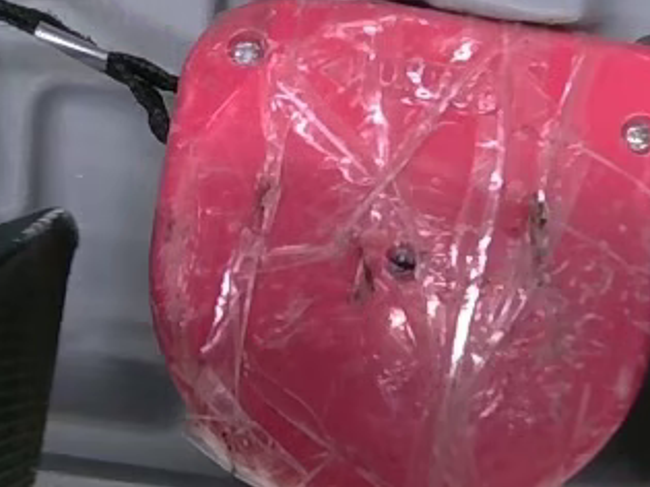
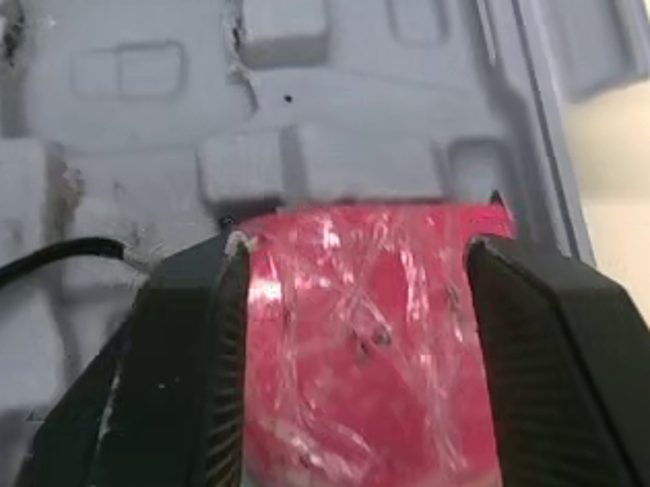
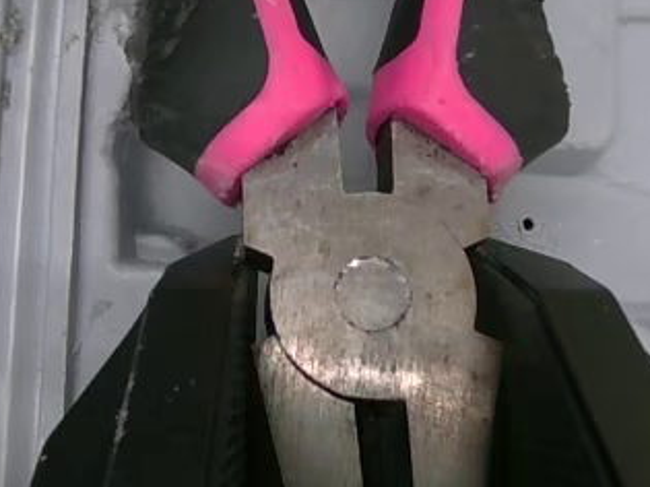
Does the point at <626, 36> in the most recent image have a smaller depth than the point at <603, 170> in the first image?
No.
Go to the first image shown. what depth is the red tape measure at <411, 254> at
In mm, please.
About 87 millimetres.
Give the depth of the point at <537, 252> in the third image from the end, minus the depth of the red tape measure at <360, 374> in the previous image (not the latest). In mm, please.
-55 millimetres.
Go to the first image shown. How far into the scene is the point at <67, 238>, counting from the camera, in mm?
About 95 millimetres.
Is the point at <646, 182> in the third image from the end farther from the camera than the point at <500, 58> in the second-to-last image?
No.
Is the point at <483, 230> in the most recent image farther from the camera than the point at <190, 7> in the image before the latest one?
No.
